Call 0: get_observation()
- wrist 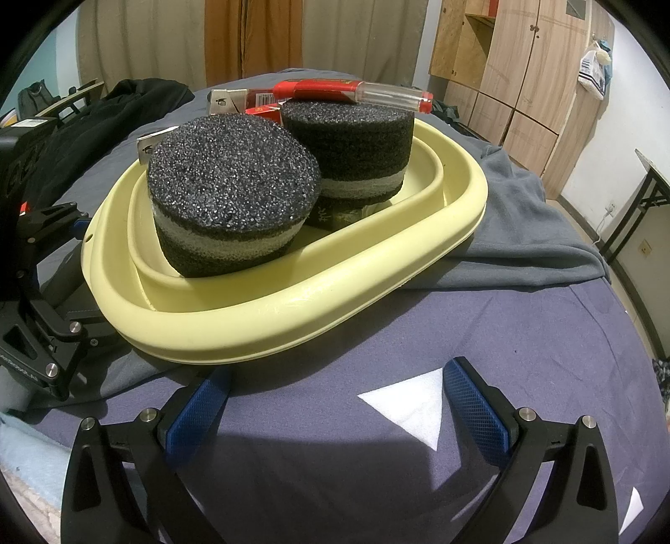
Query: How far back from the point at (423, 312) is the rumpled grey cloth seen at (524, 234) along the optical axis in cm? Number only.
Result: 2.7
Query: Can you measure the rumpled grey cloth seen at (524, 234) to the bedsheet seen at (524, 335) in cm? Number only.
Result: 8.0
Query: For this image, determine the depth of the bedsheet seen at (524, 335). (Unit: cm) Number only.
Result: 11.5
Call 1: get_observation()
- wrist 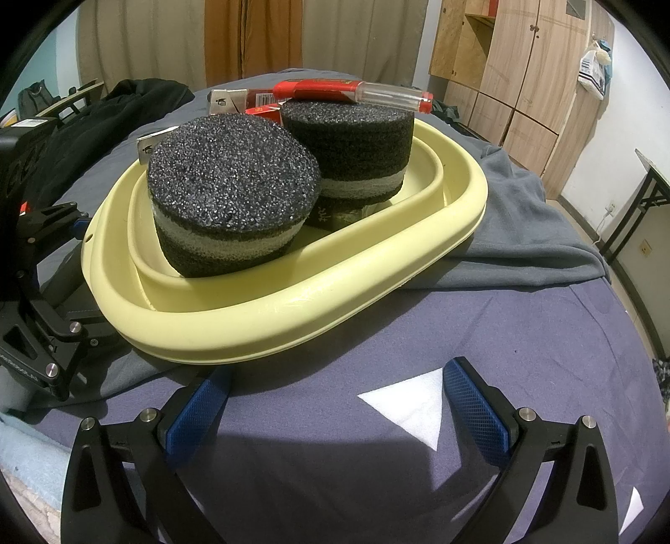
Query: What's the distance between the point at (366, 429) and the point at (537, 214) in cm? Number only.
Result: 21.0
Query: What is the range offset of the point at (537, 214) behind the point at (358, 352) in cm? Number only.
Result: 5.5
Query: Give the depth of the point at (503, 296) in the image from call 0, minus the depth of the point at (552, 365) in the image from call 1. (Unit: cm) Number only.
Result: 3.0
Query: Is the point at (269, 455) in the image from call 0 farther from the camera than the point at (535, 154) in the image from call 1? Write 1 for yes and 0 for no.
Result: 0
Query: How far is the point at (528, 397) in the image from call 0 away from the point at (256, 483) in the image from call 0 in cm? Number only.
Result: 12.7
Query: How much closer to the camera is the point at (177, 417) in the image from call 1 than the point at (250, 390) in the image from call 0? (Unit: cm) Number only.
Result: 3.4
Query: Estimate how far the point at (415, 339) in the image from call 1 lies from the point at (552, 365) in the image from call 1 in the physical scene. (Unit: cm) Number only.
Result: 8.7
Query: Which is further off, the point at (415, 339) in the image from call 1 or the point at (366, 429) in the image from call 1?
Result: point at (415, 339) in the image from call 1
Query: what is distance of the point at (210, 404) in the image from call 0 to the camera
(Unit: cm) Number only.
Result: 8.1
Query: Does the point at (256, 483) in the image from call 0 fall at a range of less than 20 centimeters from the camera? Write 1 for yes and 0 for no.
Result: 1
